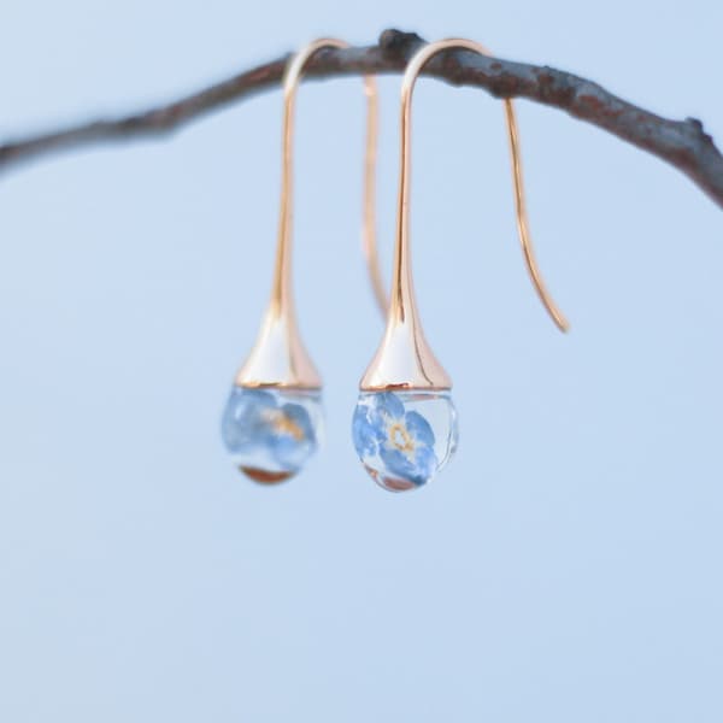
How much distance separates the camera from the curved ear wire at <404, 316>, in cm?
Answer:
17.4 cm
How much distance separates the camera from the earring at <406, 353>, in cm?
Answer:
17.4 cm
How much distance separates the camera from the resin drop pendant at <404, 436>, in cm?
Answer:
17.3 cm
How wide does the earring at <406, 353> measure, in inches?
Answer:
0.6 in
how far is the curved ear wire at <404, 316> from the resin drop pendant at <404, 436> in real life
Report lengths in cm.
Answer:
1.0 cm
